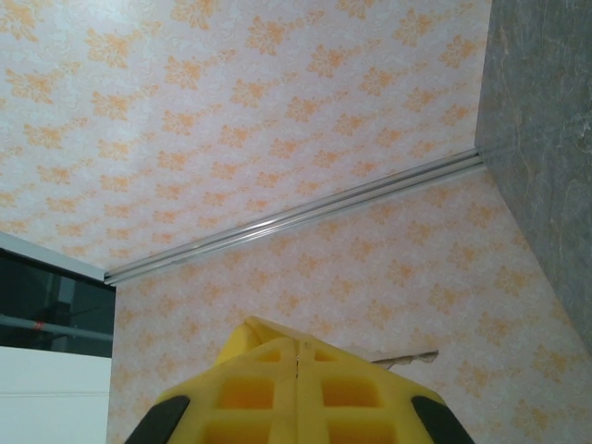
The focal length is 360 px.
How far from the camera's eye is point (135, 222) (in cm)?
78.9

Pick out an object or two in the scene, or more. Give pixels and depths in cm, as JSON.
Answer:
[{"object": "thin pale key", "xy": [408, 355], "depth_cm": 65.9}]

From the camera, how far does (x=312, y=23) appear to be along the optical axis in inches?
18.16

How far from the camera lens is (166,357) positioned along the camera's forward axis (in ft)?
2.71

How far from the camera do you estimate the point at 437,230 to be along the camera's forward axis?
741mm

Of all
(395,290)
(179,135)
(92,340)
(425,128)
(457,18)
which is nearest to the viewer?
(457,18)

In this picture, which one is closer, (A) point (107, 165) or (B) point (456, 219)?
(A) point (107, 165)

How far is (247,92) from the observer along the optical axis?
540mm

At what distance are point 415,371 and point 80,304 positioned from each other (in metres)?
2.28

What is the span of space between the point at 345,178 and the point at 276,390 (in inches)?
28.73

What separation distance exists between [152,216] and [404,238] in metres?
0.54

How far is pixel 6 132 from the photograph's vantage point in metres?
0.53

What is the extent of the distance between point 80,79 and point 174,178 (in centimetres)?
24.2

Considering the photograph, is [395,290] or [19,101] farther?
[395,290]

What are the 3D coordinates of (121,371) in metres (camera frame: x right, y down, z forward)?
(-0.425, 0.363, 0.855)

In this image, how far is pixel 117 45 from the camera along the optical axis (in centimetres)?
44.4

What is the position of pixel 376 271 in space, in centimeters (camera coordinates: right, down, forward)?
(16.0, 10.8, 74.8)

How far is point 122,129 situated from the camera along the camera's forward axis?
0.56 meters
